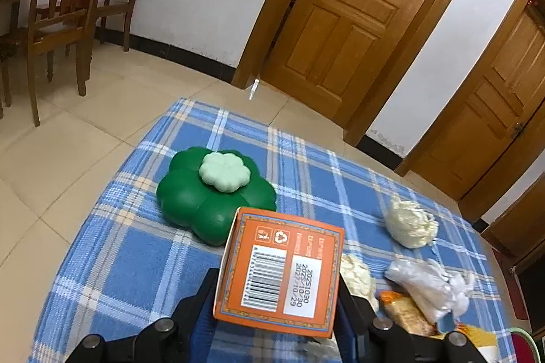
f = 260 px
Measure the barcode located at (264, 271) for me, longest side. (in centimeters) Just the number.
2.3
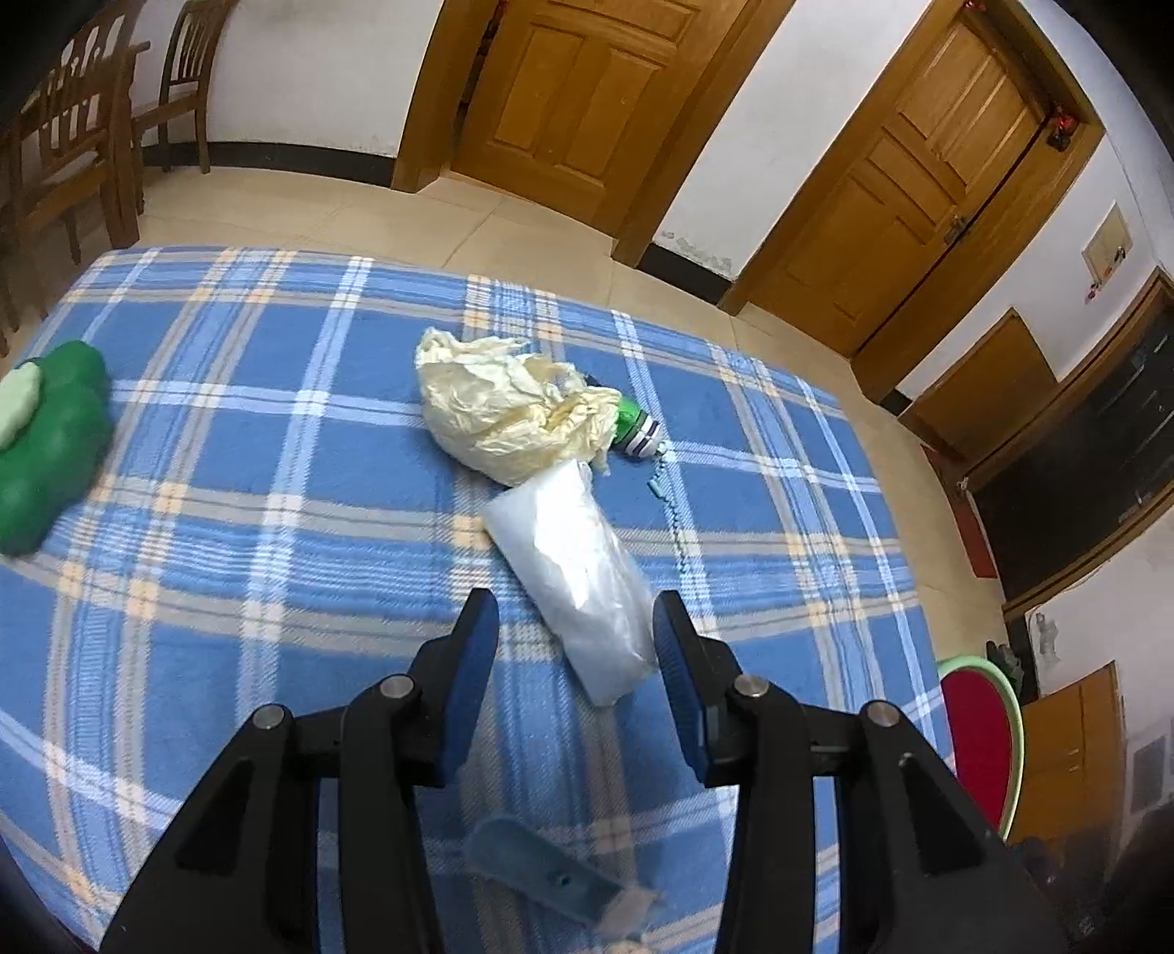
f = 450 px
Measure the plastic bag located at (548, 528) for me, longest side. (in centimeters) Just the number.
6.9
